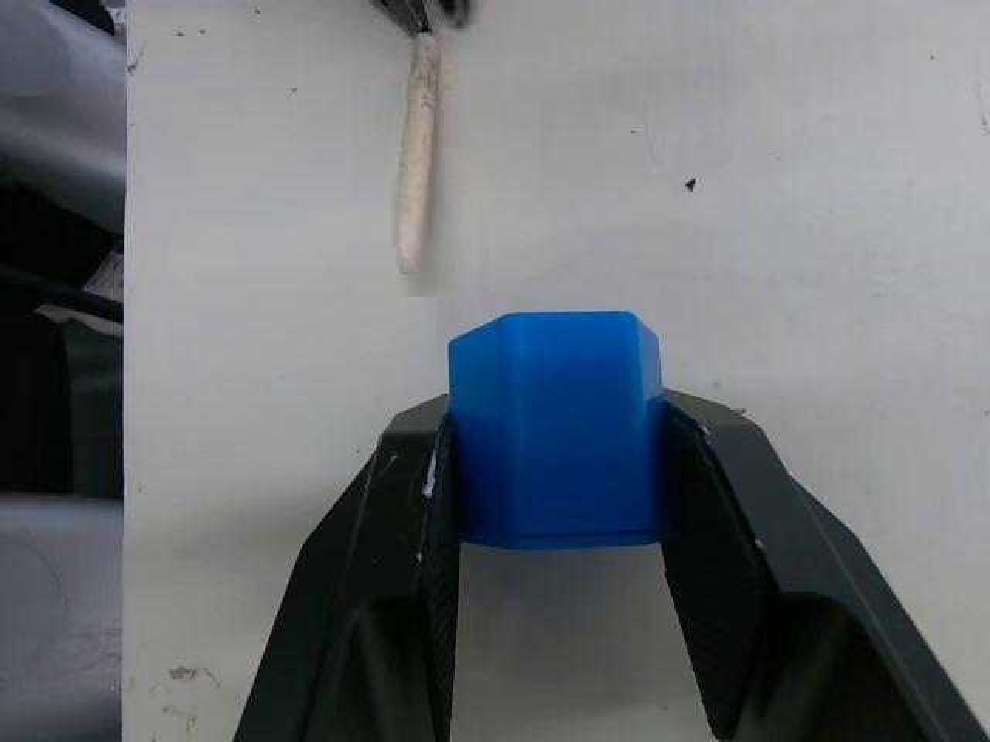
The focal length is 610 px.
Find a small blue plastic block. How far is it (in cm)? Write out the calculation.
Location: (554, 393)
Edge pixels: (552, 313), (561, 546)
Span in pixels = sqrt((561 - 552)^2 + (546 - 313)^2) = 233 px
Real span: about 3.0 cm
Distance from the camera = focal length * real span / span in pixels = 610 * 3.0 / 233 = 7.9 cm
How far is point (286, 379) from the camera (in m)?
0.10
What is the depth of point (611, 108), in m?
0.12
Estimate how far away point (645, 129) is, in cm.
11.9
